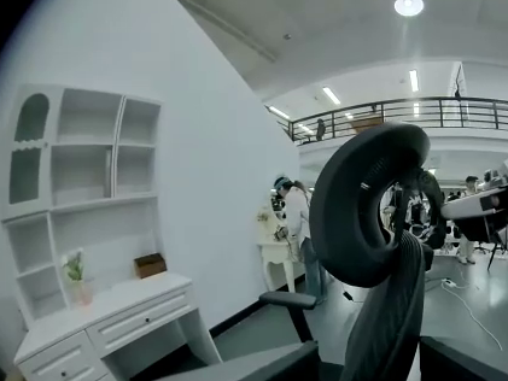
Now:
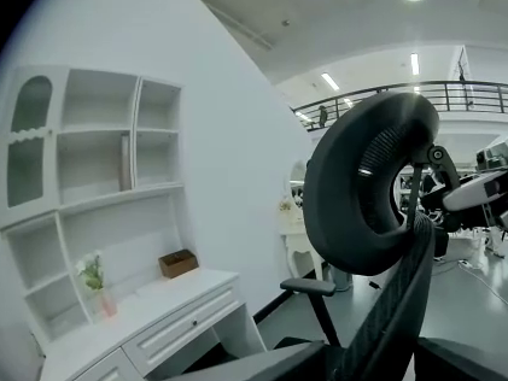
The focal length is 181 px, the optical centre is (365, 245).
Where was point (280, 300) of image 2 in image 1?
[249, 311]
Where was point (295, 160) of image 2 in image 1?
[277, 173]
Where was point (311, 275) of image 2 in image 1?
[285, 288]
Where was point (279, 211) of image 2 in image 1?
[257, 221]
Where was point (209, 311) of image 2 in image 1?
[162, 311]
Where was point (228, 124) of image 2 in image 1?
[209, 138]
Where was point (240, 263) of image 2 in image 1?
[212, 270]
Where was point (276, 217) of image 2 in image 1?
[254, 227]
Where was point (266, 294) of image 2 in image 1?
[237, 302]
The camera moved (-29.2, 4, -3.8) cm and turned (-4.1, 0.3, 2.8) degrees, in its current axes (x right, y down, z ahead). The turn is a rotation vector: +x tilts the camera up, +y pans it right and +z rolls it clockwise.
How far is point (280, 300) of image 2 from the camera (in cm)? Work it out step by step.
Match in image 1: (249, 311)
Lens distortion: too large to triangulate
Depth ≈ 189.1 cm
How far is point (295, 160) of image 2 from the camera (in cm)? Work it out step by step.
Match in image 1: (277, 173)
Lens distortion: too large to triangulate
Depth ≈ 209.7 cm
